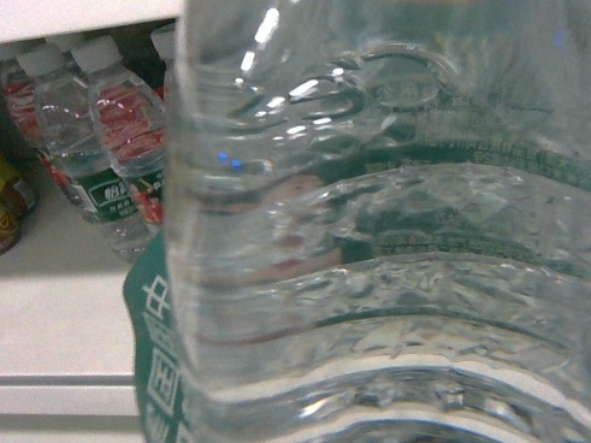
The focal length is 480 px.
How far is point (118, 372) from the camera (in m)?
0.39
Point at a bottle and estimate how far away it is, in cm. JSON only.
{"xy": [64, 119], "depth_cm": 41.0}
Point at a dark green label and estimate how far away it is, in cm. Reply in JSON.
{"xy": [107, 196], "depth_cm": 44.2}
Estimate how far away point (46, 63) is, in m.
0.40
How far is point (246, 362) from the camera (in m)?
0.12
